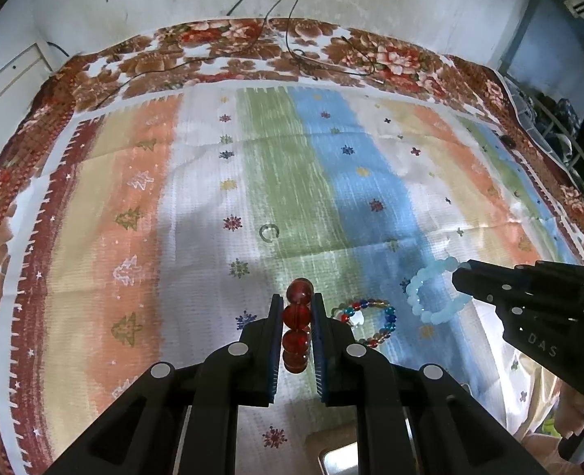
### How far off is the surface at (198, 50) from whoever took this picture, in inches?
about 21.7 inches

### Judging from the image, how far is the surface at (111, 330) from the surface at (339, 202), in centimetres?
about 31.9 centimetres

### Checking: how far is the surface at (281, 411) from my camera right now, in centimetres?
about 19.2 centimetres

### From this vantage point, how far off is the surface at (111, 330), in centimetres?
about 20.3 centimetres

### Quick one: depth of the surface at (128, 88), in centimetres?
about 45.0 centimetres

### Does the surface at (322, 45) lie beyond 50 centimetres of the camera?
yes

